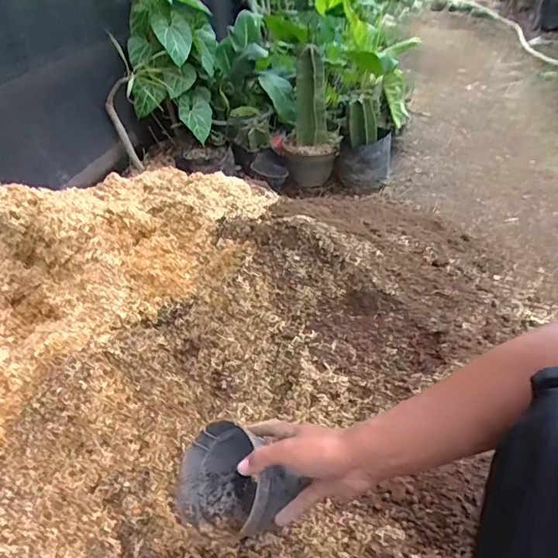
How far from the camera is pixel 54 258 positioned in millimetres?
765

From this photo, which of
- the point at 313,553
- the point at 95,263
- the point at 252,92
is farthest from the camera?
the point at 252,92

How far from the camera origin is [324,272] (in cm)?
82.8

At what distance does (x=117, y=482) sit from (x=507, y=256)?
104.5 cm

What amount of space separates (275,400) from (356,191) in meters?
0.965

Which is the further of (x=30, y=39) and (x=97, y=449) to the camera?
(x=30, y=39)

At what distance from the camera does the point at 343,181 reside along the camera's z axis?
1545 mm

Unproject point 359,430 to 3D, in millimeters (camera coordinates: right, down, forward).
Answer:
(78, 147, 463)

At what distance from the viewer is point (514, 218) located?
1.386 m

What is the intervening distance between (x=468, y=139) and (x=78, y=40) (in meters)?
1.525

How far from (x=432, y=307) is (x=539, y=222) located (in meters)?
0.709

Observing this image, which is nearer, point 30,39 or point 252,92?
point 30,39

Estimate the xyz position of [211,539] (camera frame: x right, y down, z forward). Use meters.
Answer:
(-0.075, 0.289, 0.530)

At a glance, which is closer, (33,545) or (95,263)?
(33,545)

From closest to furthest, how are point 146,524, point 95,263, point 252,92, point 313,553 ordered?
point 313,553
point 146,524
point 95,263
point 252,92

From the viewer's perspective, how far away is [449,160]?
1.780 meters

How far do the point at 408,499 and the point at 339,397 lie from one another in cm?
17.7

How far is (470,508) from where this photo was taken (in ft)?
2.044

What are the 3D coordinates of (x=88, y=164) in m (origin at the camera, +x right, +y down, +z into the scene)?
(-0.535, -0.322, 1.345)

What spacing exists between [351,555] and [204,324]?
0.399 meters

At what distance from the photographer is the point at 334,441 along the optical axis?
46.7cm

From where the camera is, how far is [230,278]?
808 mm

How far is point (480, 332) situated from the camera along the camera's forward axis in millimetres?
847
